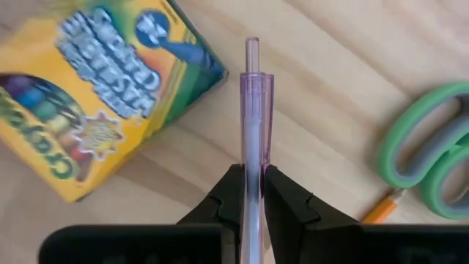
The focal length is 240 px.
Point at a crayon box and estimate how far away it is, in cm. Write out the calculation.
Position in the image: (96, 87)
Edge pixels: (40, 16), (145, 138)
Apparent span = sqrt((145 - 40)**2 + (138 - 16)**2) = 161 px
True span ~ 7.0 cm
Distance = focal length * true span / apparent span = 240 * 7.0 / 161 = 10.4 cm
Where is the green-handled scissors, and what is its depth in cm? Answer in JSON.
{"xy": [429, 149], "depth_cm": 13.7}
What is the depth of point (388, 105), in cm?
13.8
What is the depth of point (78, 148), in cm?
11.2
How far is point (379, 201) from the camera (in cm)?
14.7
